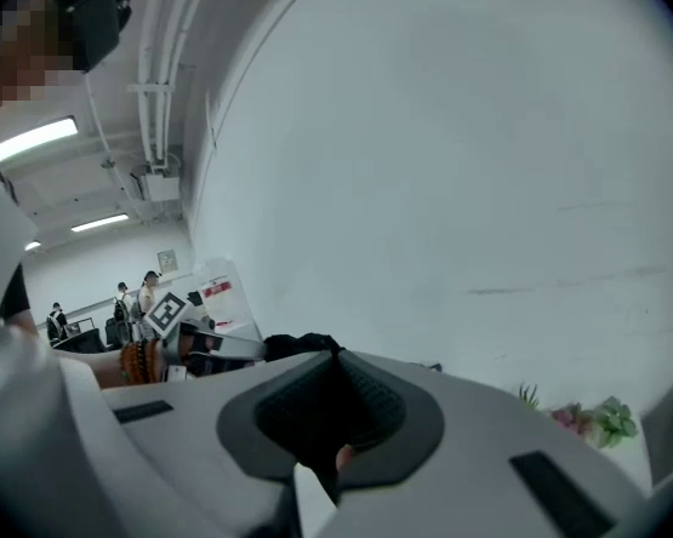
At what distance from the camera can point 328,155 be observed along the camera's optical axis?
0.402 meters

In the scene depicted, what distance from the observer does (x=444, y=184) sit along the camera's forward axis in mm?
255

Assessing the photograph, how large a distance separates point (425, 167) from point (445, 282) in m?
0.204

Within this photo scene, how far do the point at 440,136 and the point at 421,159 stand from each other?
0.051 m

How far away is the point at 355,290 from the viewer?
0.454m

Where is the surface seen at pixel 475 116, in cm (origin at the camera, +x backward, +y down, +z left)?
(-18.4, -22.8, -21.4)

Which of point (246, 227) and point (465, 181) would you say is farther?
point (246, 227)

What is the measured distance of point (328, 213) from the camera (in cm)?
45.4

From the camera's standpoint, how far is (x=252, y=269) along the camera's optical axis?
3.123ft

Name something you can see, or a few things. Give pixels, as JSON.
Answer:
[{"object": "bag", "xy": [297, 342]}]

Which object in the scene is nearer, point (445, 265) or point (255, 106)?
point (445, 265)

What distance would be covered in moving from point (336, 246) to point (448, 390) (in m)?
0.418

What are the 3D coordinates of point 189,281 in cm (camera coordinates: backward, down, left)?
(-393.3, 36.9, 376.7)

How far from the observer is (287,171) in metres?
0.527

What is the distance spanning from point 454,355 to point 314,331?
0.466 metres

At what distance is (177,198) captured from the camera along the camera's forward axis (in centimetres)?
260.1

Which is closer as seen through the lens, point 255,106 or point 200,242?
point 255,106

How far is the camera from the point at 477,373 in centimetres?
28.2
